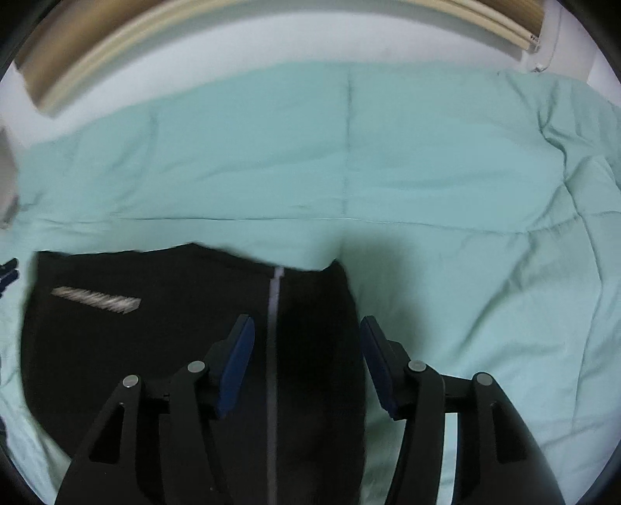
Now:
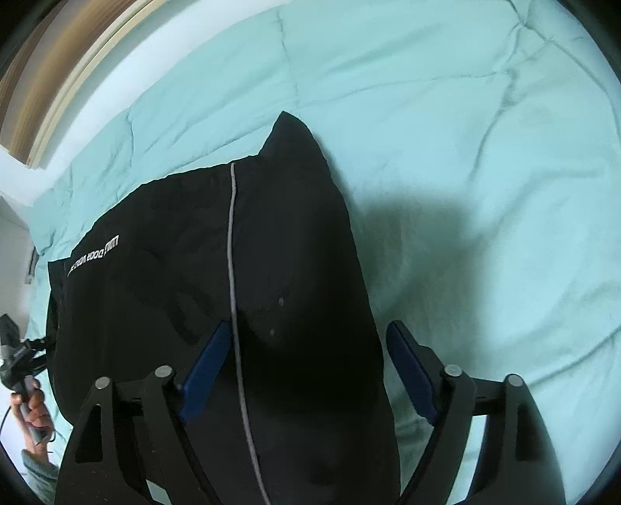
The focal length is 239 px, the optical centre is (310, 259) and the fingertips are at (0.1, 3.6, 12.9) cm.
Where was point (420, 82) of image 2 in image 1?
[460, 231]
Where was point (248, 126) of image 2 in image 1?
[287, 212]
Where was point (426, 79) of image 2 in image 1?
[466, 228]
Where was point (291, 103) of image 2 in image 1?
[337, 201]
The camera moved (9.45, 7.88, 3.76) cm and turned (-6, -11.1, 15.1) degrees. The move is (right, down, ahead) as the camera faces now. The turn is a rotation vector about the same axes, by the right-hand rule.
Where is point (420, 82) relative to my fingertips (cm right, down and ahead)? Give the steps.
Same point in image 1: (460, 231)
Lens distortion: too large to triangulate
Depth ~ 18.1 cm
Right of the camera ~ 11.7 cm
Down from the camera ~ -18.9 cm
From the fingertips = (right, down, depth) - fingertips = (11.7, -18.9, 18.1) - (0.1, 3.6, 12.9) = (11.6, -22.5, 5.2) cm
Between the fingers? no
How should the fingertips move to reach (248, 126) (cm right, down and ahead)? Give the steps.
Same point in image 1: (287, 212)
Lens distortion: too large to triangulate
Depth ~ 27.3 cm
Right of the camera ~ -8.1 cm
Down from the camera ~ -17.6 cm
From the fingertips = (right, down, depth) - fingertips = (-8.1, -17.6, 27.3) - (0.1, 3.6, 12.9) = (-8.2, -21.2, 14.4) cm
Between the fingers? no
